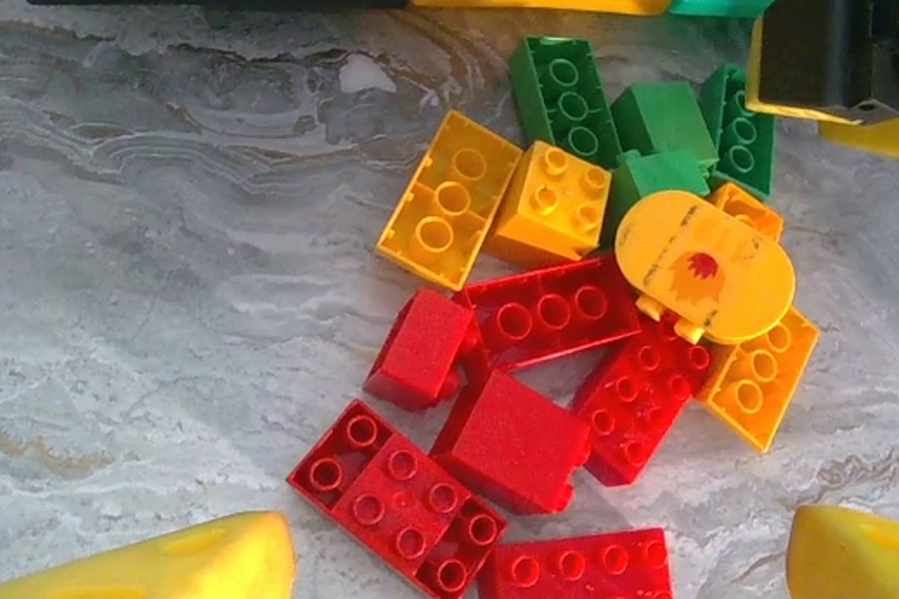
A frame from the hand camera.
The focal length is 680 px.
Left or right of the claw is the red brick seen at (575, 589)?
Right.
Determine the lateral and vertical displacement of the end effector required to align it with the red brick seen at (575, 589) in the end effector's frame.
1cm to the right and 11cm down.
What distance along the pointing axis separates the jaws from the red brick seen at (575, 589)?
Around 9cm.
